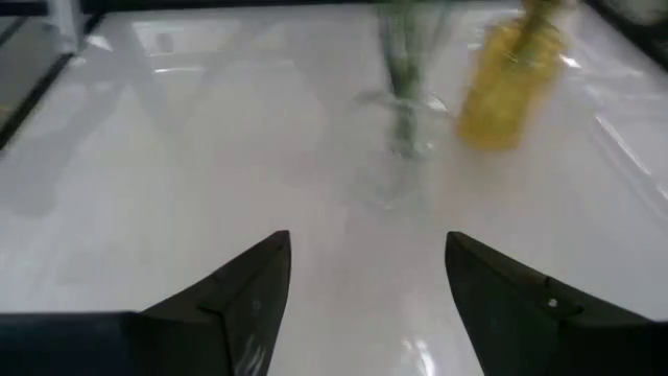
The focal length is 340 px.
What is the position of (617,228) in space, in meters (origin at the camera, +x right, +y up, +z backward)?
(0.224, -0.031, -0.265)

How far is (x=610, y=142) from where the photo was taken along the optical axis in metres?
0.325

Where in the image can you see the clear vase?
[402,132]

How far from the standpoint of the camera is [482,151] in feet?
1.046

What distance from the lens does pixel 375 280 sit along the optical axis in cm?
23.9

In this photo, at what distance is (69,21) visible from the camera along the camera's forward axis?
0.429m

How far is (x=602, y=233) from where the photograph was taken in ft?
0.857

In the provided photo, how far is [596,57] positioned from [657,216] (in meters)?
0.250

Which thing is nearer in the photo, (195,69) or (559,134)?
(559,134)

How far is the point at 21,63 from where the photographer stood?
0.415 meters

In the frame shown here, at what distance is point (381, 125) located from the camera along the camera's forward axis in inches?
13.39

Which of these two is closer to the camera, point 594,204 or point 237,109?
point 594,204

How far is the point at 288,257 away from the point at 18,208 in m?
0.312

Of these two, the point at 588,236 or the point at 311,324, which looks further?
the point at 588,236

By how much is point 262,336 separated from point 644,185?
361 mm

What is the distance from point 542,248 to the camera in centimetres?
25.4

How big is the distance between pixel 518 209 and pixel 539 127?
0.379 feet

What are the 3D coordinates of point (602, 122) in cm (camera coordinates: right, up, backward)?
(27.7, 6.9, -34.4)
